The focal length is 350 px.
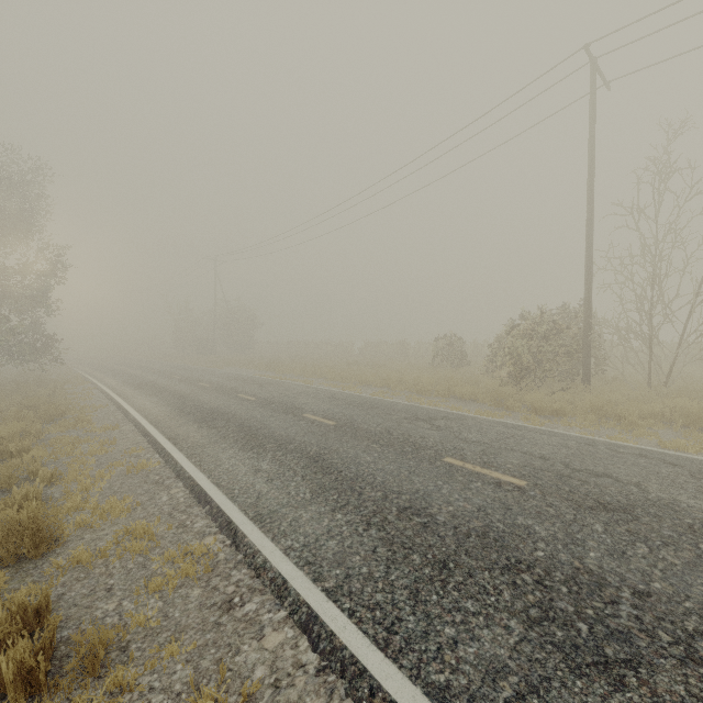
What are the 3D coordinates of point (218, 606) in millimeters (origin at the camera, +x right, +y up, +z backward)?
(-1370, -2621, -3607)

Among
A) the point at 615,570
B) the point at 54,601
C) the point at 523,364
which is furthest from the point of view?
the point at 523,364

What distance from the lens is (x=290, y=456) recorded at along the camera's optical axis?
7160 millimetres

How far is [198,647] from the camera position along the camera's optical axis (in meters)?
3.15

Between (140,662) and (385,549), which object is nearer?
(140,662)

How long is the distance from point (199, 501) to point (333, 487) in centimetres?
222

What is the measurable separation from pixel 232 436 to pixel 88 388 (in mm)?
15110

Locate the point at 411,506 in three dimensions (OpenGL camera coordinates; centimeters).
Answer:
(84, -219, -496)

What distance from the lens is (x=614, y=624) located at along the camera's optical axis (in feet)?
9.64

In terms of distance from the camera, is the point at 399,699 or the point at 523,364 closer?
the point at 399,699

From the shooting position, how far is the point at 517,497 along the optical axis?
506 cm

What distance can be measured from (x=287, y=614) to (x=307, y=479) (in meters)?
2.67

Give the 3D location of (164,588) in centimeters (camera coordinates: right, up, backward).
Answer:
(-208, -263, -391)

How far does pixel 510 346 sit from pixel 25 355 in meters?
26.0

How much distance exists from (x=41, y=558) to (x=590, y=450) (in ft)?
29.6

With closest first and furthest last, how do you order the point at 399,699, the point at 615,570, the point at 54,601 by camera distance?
the point at 399,699, the point at 615,570, the point at 54,601

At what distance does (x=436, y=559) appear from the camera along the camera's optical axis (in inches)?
152

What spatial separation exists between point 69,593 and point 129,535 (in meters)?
1.09

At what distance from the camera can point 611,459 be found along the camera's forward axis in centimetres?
639

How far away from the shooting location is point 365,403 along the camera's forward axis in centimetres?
1195

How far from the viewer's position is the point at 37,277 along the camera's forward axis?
18766 millimetres

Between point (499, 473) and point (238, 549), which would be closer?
point (238, 549)

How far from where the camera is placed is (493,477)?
5730 mm
